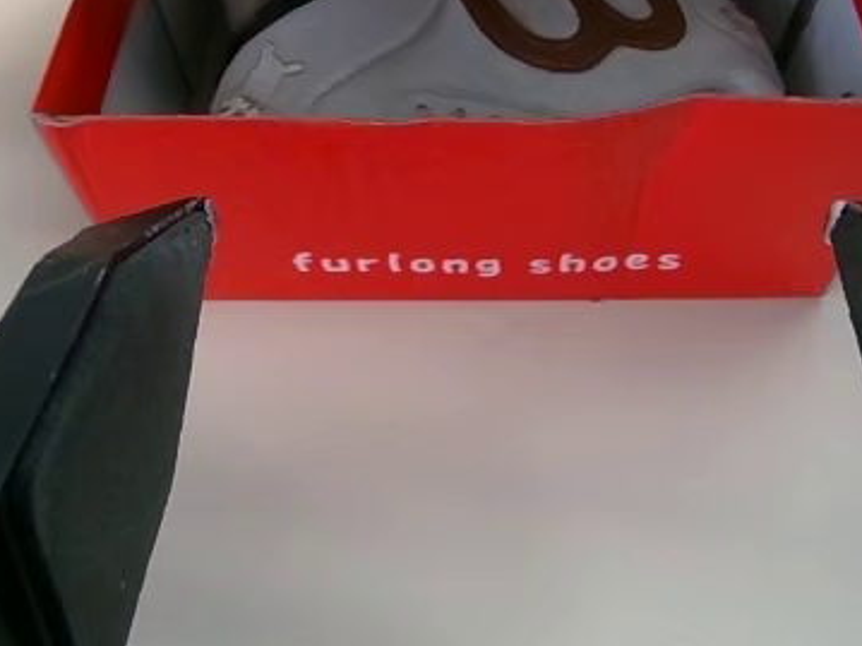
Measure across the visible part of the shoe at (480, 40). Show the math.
Real size ~ 13.7 cm
Endpoints: (246, 40), (762, 40)
Size in the image = 762 - 246 = 516 px
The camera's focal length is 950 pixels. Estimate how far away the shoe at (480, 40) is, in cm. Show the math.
Distance from the camera = focal length * real size / size in the image = 950 * 13.7 / 516 = 25.2 cm
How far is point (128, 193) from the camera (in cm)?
21.0
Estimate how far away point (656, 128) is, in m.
0.20
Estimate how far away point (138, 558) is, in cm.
7.8
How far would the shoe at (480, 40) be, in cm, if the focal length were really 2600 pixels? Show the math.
Distance from the camera = focal length * real size / size in the image = 2600 * 13.7 / 516 = 69.0 cm
